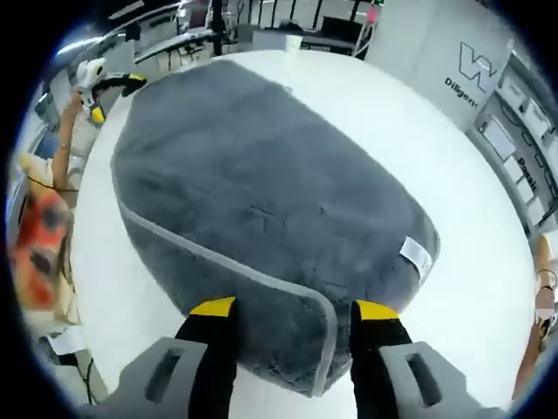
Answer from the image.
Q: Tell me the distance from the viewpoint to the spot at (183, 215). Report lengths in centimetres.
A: 16.0 cm.
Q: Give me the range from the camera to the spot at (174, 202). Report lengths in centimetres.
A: 16.4 cm.
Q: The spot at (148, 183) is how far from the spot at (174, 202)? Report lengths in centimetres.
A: 5.2 cm.
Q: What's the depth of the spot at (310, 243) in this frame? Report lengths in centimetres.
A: 15.9 cm.
